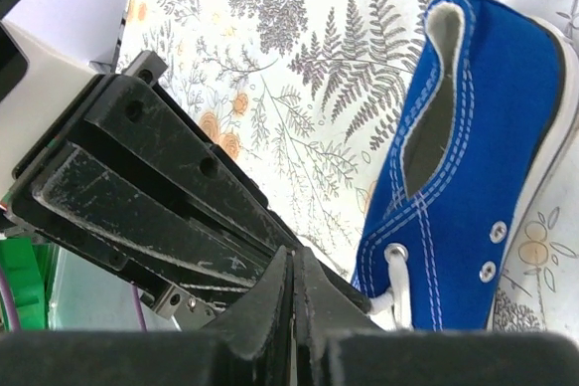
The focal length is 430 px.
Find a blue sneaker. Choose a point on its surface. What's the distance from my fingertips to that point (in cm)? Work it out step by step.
Where the fingertips would meet: at (294, 255), depth ≈ 14.9 cm
Blue sneaker: at (487, 125), depth ≈ 15.8 cm
Ahead = object depth - fingertip depth = 15.8 - 14.9 = 0.9 cm
Right of the fingertips ≈ 7.1 cm
Down from the fingertips ≈ -4.7 cm
Total distance = sqrt(ahead^2 + right^2 + down^2) = sqrt(0.9^2 + 7.1^2 + (-4.7)^2) = 8.6 cm
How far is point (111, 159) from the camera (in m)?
0.152
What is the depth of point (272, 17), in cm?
33.3
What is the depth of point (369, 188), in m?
0.266
